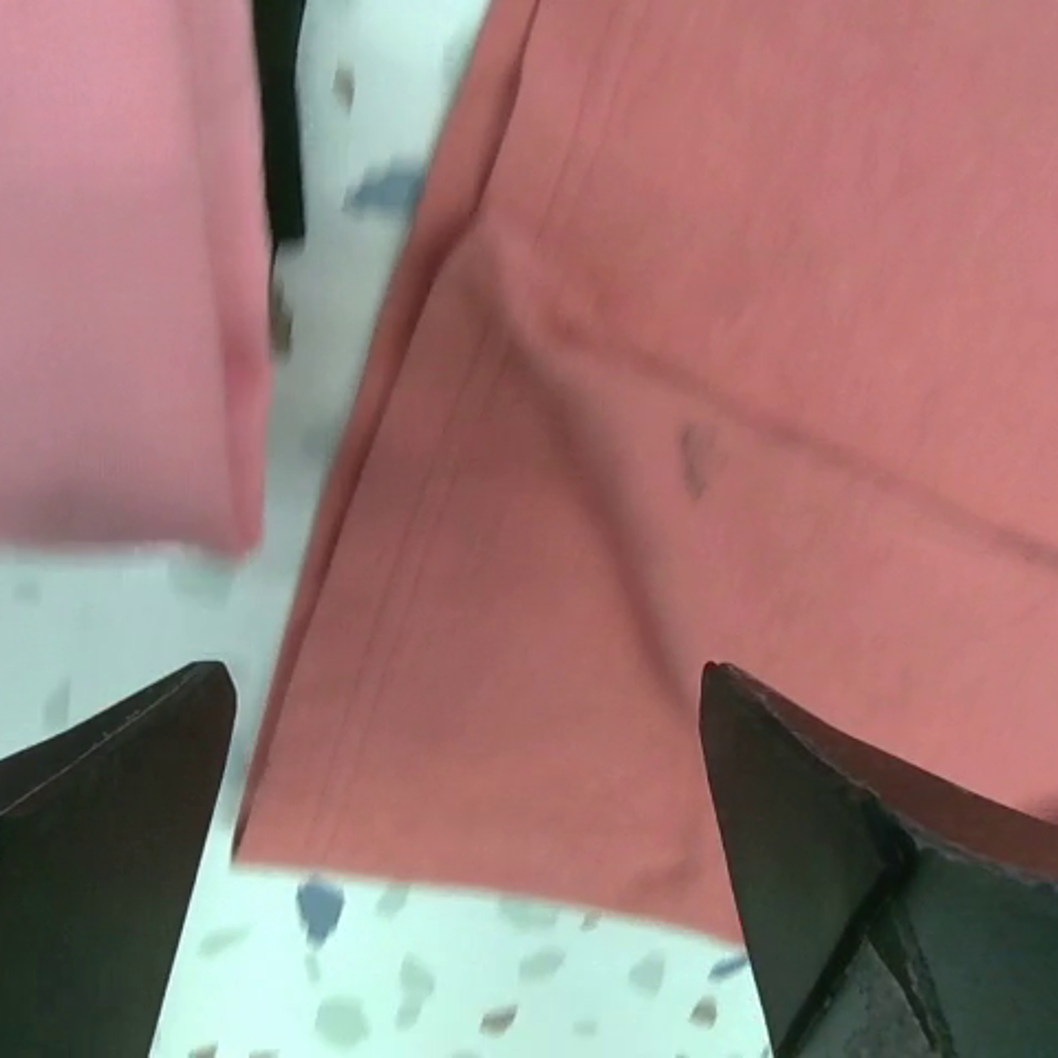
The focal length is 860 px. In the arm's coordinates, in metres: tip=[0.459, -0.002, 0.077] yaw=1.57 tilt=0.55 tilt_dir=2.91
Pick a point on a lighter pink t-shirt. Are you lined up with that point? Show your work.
Lighter pink t-shirt: at (14, 265)
Spot straight below the gripper: (436, 563)
Gap right in the picture ≈ -0.056 m
Gap up in the picture ≈ 0.067 m
Picture right, in the arm's axes = (cos(yaw), sin(yaw)) = (cos(1.57), sin(1.57)) = (0.001, 1.000)
Picture up, in the arm's axes = (-sin(yaw), cos(yaw)) = (-1.000, 0.001)
Move = gap right × picture right + gap up × picture up = -0.056 × (0.001, 1.000) + 0.067 × (-1.000, 0.001) = (-0.067, -0.056) m
Target = tip + move = (0.459, -0.002) + (-0.067, -0.056) = (0.392, -0.058) m
Length of the move = √((-0.067)² + (-0.056)²) = 0.087 m
Lined up (within 0.02 m)? 0.087 ≥ 0.02, so no
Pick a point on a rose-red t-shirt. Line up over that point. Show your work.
Rose-red t-shirt: at (761, 441)
Spot straight below the gripper: (436, 563)
Gap right in the picture ≈ 0.079 m
Gap up in the picture ≈ 0.028 m
Picture right, in the arm's axes = (cos(yaw), sin(yaw)) = (cos(1.57), sin(1.57)) = (0.001, 1.000)
Picture up, in the arm's axes = (-sin(yaw), cos(yaw)) = (-1.000, 0.001)
Move = gap right × picture right + gap up × picture up = 0.079 × (0.001, 1.000) + 0.028 × (-1.000, 0.001) = (-0.028, 0.079) m
Target = tip + move = (0.459, -0.002) + (-0.028, 0.079) = (0.431, 0.077) m
Length of the move = √((-0.028)² + 0.079²) = 0.084 m
Lined up before moving (within 0.02 m)? 0.084 ≥ 0.02, so no
